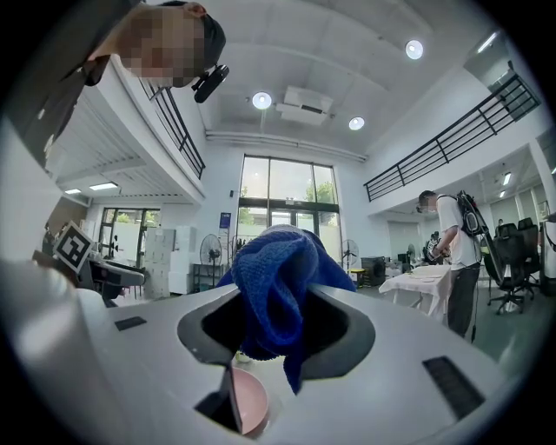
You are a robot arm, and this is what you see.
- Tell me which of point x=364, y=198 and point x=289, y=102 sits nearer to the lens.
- point x=289, y=102
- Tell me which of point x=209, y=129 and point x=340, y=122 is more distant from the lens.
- point x=340, y=122
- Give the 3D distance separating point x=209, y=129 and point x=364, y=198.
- about 5.98 metres
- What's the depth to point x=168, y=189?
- about 2.83 metres
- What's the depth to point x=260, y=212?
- about 3.91 metres
